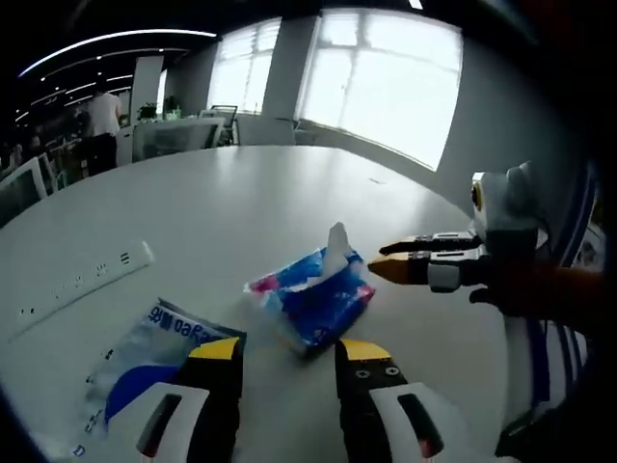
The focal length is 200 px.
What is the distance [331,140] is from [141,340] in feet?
8.24

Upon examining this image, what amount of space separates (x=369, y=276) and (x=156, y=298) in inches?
11.37

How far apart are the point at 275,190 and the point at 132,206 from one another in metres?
0.34

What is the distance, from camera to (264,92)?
7.987 feet

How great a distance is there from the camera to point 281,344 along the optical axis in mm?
187

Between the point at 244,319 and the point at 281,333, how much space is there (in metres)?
0.04

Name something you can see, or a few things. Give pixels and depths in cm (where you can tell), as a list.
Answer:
- white table (222,203): 38.5 cm
- clear plastic bag (154,352)
- white power strip (82,285)
- blue tissue pack (313,294)

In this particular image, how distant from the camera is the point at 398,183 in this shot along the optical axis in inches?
32.21

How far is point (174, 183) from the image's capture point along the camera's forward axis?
17.02 inches

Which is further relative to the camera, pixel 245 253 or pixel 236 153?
pixel 236 153

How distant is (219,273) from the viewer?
0.800 ft

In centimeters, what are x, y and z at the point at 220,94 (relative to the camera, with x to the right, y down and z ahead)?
(-152.4, -298.6, 299.8)

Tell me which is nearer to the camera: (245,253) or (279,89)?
(245,253)

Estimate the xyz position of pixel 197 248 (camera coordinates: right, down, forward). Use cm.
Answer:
(-14.5, 0.4, 27.0)

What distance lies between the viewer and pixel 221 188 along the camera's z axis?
44.0 cm

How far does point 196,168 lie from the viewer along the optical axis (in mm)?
536

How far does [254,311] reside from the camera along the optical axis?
0.21 meters

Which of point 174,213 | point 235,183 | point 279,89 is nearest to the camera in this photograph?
point 174,213
